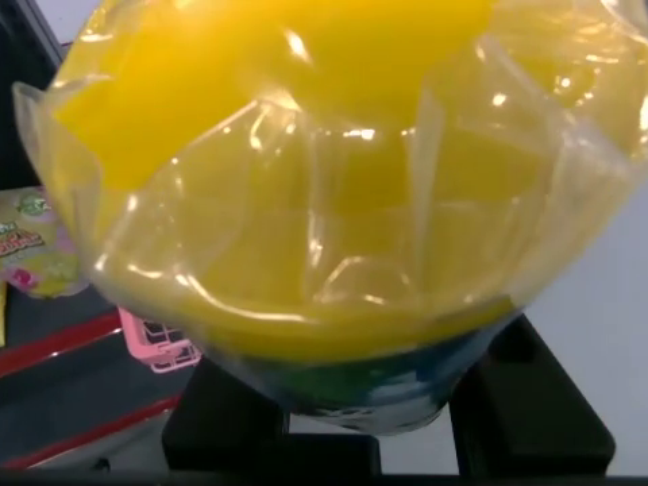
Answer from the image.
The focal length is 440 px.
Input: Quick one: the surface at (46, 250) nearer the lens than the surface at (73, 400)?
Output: Yes
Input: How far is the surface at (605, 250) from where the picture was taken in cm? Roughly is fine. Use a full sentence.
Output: The surface at (605, 250) sits 140cm from the camera.
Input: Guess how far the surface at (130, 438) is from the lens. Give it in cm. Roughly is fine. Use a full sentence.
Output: Along the camera's viewing axis, the surface at (130, 438) is 101cm out.
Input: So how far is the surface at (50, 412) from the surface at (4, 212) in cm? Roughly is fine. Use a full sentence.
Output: The real-world distance between the surface at (50, 412) and the surface at (4, 212) is approximately 62cm.
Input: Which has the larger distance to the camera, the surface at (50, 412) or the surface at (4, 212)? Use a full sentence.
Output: Checking the surface at (50, 412) against the surface at (4, 212), the farther from the camera turns out to be the surface at (50, 412).
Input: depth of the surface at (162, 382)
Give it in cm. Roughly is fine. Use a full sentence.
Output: The depth at the surface at (162, 382) is 104cm.
